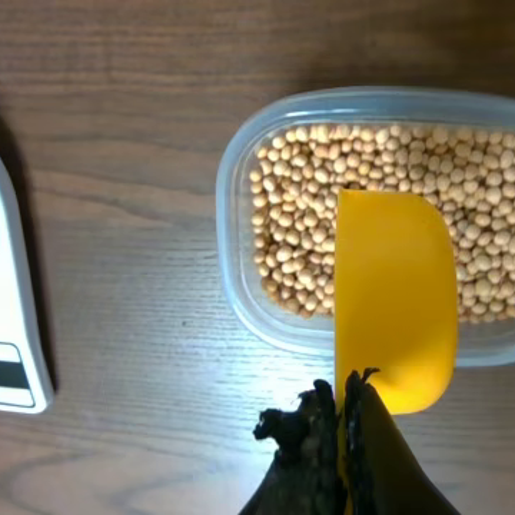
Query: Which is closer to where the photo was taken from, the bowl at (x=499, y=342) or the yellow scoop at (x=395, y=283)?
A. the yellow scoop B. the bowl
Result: A. the yellow scoop
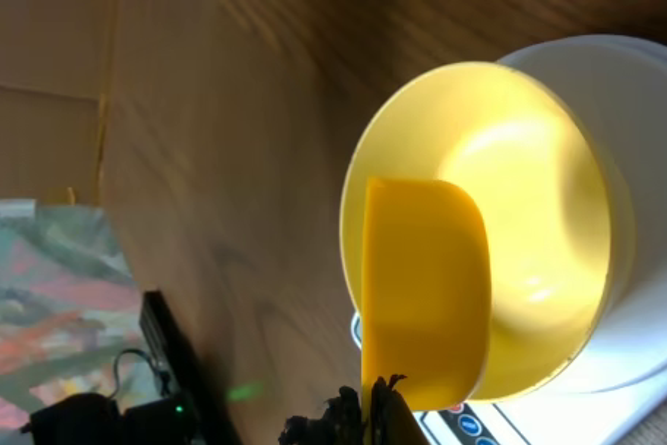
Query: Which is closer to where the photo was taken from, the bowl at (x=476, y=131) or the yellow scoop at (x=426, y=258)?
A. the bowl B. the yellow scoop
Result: B. the yellow scoop
